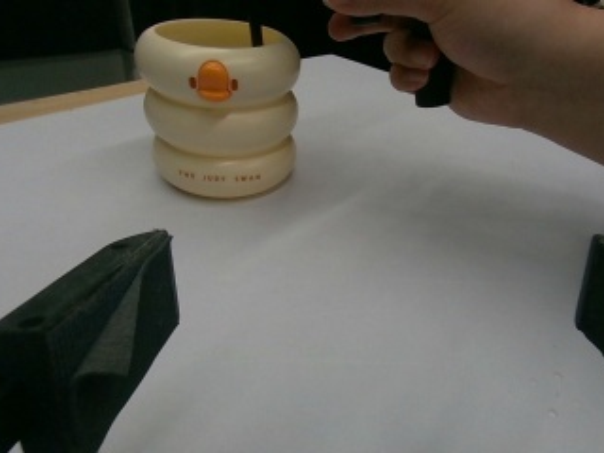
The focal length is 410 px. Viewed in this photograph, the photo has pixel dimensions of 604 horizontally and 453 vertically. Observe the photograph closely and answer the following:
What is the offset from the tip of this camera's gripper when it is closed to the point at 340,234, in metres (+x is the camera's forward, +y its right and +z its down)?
(0.157, 0.007, -0.002)

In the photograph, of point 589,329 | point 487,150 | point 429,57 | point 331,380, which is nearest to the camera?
point 589,329

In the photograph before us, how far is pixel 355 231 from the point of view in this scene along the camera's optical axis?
274 mm

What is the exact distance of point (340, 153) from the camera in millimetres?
363

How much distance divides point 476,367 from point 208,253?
0.159 metres

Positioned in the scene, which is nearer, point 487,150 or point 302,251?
point 302,251

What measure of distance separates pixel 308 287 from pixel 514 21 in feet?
0.563

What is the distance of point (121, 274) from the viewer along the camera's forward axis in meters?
0.072

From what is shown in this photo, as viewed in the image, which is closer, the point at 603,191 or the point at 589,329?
the point at 589,329

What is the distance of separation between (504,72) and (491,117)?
0.033 meters

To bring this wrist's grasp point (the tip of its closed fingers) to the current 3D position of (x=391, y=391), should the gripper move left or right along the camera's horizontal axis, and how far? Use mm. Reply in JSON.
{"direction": "right", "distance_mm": 21}

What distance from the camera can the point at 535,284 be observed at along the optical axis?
0.242m

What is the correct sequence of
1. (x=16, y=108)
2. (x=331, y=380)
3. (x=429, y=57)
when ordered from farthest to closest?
(x=16, y=108) → (x=429, y=57) → (x=331, y=380)

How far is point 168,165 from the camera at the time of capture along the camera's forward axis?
280 millimetres

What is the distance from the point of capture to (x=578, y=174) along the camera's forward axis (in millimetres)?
362

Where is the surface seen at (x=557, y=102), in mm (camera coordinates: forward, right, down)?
(211, 139, -67)

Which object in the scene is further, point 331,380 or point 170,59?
point 170,59

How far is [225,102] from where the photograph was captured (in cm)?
24.5

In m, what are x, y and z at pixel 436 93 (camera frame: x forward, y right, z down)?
(0.251, 0.085, -0.084)

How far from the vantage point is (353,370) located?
0.613ft

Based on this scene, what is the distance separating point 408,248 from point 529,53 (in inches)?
5.07

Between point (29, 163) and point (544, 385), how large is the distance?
1.199 feet

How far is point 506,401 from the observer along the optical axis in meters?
0.178

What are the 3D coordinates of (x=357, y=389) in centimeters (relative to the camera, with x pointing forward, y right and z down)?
(17.9, 2.5, 7.2)

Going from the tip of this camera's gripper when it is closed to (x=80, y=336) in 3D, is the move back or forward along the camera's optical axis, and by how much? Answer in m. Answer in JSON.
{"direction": "back", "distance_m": 0.050}

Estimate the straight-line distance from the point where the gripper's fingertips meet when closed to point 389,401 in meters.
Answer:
0.095

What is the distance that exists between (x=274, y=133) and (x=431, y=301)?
146 millimetres
